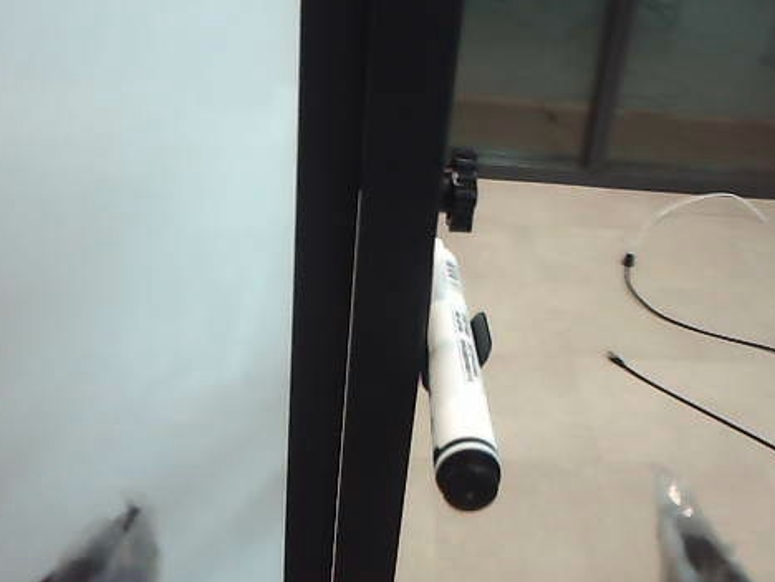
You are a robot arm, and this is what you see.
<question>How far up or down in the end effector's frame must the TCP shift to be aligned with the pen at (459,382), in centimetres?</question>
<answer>Down by 5.8 cm.</answer>
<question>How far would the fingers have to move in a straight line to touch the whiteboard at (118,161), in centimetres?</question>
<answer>13.1 cm.</answer>
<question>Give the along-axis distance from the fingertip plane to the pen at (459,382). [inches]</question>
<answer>3.4 in.</answer>
